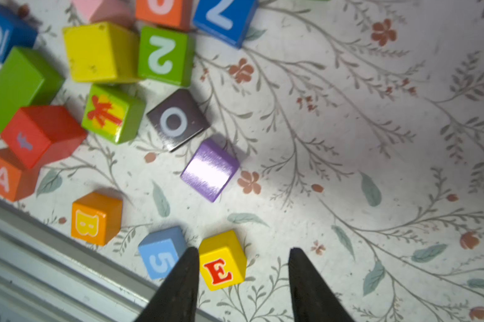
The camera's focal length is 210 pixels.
Measured across, the purple cube comes to 2.9 cm.
Looking through the camera, the purple cube is about 14.2 cm away.
